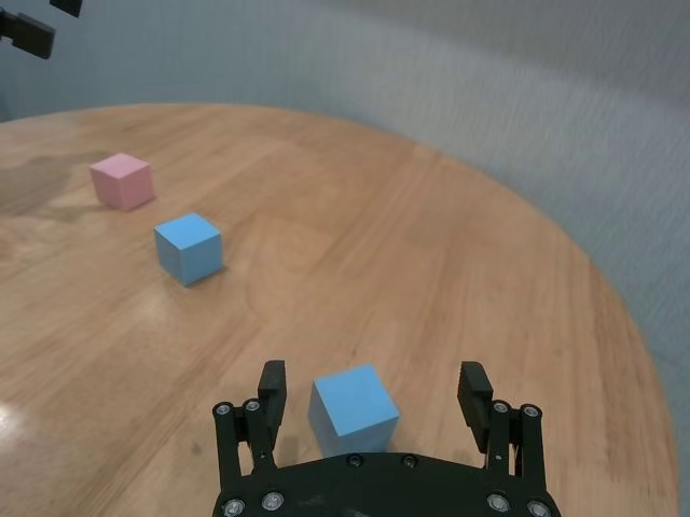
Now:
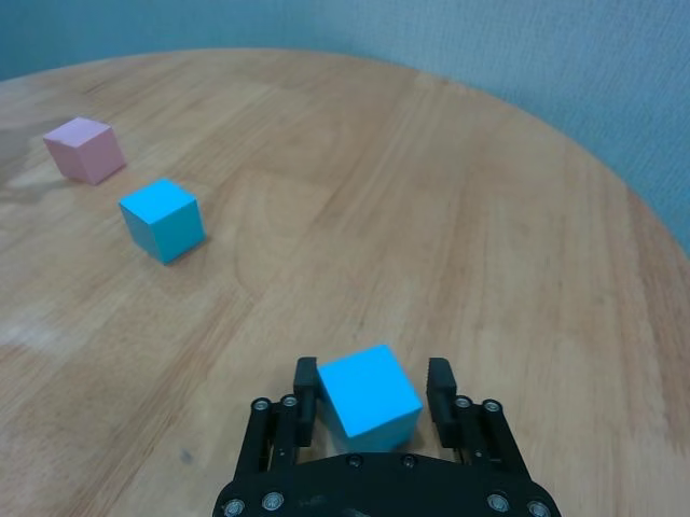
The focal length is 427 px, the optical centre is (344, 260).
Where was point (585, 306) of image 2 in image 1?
[546, 356]
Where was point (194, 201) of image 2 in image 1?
[218, 235]
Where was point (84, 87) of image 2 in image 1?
[121, 126]
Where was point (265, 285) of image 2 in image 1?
[272, 313]
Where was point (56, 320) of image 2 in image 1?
[87, 324]
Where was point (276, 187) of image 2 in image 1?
[286, 231]
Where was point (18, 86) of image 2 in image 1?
[63, 120]
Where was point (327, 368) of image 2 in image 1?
[322, 381]
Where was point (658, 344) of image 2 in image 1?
[605, 393]
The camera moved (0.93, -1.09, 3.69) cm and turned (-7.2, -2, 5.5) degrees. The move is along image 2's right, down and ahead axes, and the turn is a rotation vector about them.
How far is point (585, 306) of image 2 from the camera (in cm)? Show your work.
Same point in image 1: (546, 356)
Lens distortion: small
With the camera's turn undone = (546, 356) rotated by (7.2, 2, -5.5) degrees = (567, 282)
Disparity in y = 282 − 306 = -24 px
Pixels from centre = 282 − 260 = 22 px
Depth = (focal length × move down − pixels from centre × move ahead) / disparity = (427 × (-1.09) − 22 × 3.69) / (-24) = (-465.43 − 81.18) / (-24) = -546.61 / (-24) = 22.8 cm
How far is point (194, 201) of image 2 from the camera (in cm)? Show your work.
Same point in image 1: (218, 235)
Lens distortion: small
With the camera's turn undone = (218, 235) rotated by (7.2, 2, -5.5) degrees = (228, 193)
Disparity in x = 228 − 194 = 34 px
Pixels from centre = 228 − 344 = -116 px
Depth = (focal length × move right − pixels from centre × move ahead) / disparity = (427 × 0.93 − (-116) × 3.69) / 34 = (397.11 − (-428.04)) / 34 = 825.15 / 34 = 24.3 cm
